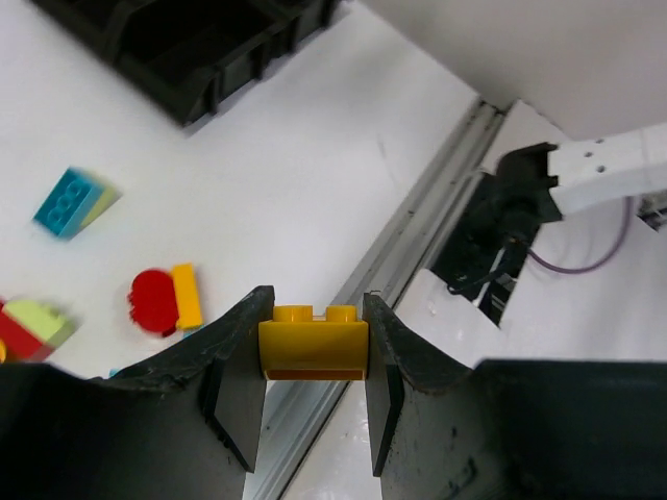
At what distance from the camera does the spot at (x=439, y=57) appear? It's 72.0 cm away.
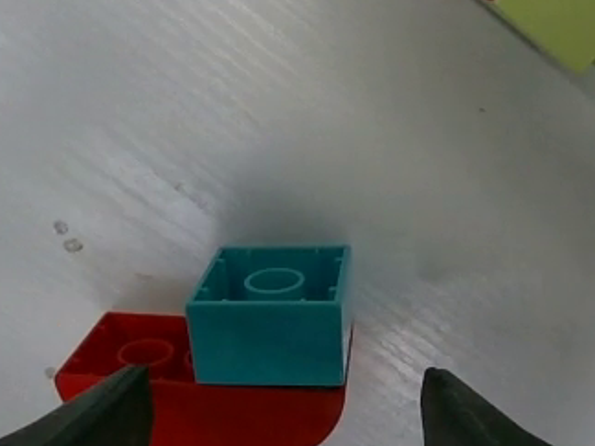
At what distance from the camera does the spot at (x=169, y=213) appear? It's 17.1 cm away.
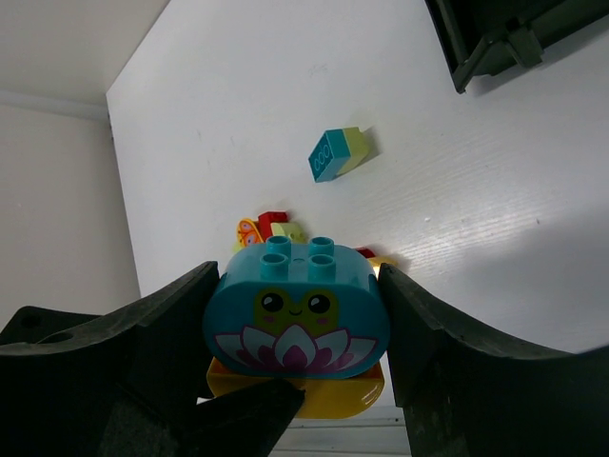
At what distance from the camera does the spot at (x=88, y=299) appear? It's 72.6 cm away.
